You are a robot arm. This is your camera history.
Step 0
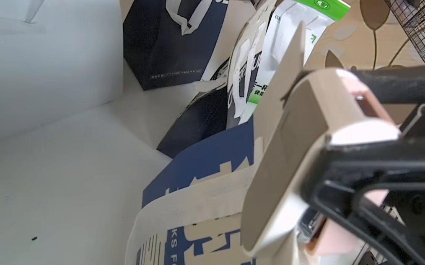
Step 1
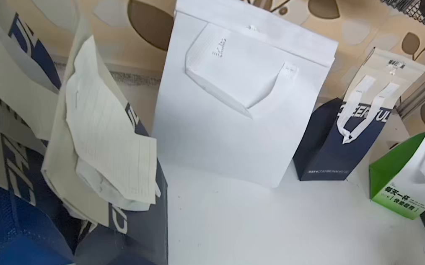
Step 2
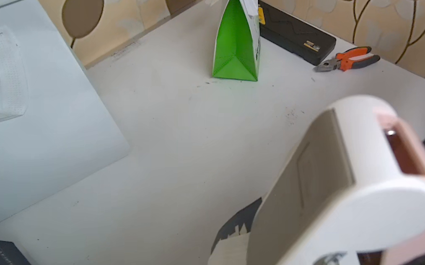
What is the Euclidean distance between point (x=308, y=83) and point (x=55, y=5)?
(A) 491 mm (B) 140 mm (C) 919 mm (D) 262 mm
A
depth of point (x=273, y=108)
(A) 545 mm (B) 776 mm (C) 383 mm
A
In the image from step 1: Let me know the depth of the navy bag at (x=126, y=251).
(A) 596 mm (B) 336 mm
B
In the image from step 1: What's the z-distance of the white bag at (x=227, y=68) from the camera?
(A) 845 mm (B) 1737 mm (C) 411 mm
C
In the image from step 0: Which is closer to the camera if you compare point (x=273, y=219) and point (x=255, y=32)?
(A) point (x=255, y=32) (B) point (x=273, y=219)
B
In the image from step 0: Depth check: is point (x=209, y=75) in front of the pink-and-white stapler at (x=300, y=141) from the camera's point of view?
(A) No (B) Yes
A
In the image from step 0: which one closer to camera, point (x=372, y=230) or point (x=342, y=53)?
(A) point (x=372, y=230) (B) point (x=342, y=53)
A
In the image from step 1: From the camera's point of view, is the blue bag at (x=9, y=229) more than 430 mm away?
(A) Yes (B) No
B
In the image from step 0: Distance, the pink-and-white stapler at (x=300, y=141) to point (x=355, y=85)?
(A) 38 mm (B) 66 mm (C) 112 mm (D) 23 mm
D
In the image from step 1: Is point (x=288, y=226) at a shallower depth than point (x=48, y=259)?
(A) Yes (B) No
B
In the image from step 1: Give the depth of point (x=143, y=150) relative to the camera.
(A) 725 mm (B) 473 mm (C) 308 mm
C
